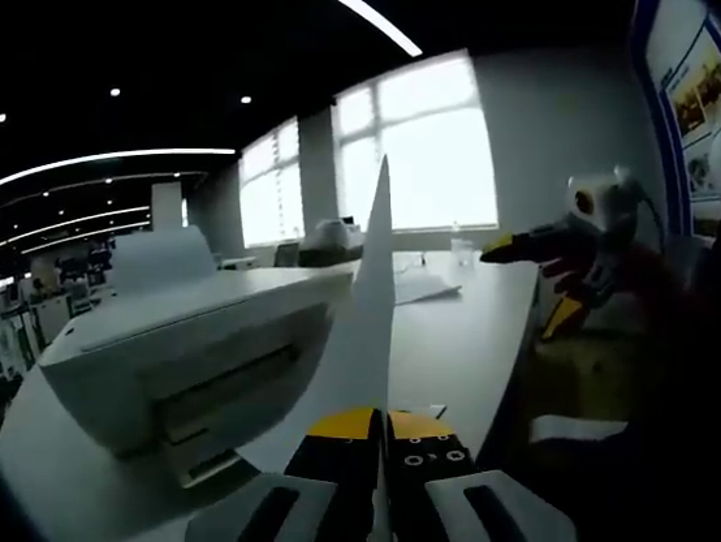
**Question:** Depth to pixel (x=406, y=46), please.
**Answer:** approximately 5.5 ft

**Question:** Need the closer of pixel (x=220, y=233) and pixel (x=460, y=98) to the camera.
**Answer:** pixel (x=460, y=98)

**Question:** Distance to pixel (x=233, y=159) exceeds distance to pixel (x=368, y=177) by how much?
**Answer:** approximately 5.3 ft

